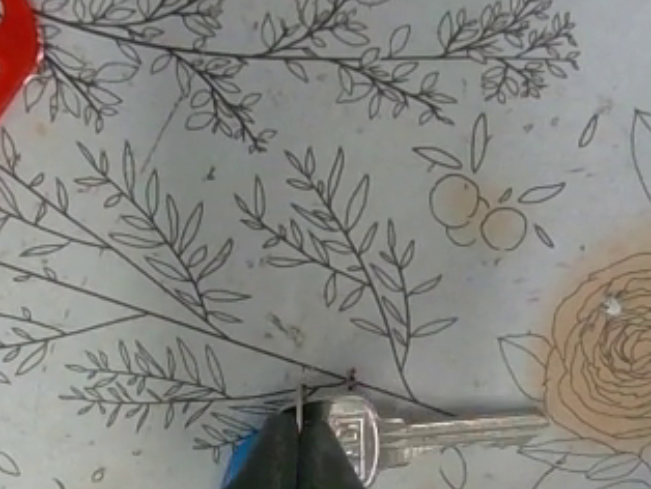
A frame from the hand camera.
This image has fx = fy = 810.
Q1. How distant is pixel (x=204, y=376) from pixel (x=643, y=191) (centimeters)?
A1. 8.6 cm.

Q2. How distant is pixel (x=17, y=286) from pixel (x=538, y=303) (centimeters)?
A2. 9.6 cm.

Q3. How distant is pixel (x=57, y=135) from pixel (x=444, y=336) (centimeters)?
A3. 7.8 cm.

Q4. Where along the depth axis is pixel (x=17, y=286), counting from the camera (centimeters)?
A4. 14.6 cm.

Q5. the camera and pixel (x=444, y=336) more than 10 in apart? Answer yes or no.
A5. No.

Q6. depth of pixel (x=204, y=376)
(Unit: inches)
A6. 6.0 in.

